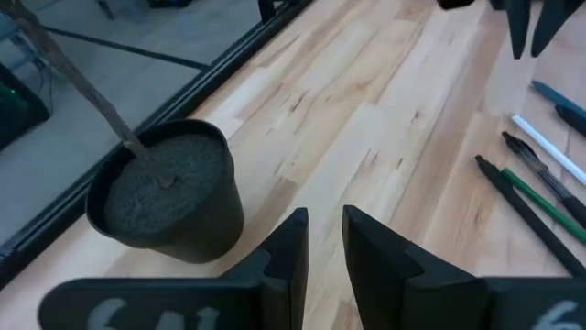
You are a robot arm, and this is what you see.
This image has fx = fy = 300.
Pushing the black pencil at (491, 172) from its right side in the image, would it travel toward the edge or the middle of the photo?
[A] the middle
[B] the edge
[A] the middle
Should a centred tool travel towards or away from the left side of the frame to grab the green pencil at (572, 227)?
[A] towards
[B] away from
[B] away from
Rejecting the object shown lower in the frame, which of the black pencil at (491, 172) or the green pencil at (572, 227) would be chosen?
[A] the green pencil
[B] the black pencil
[B] the black pencil
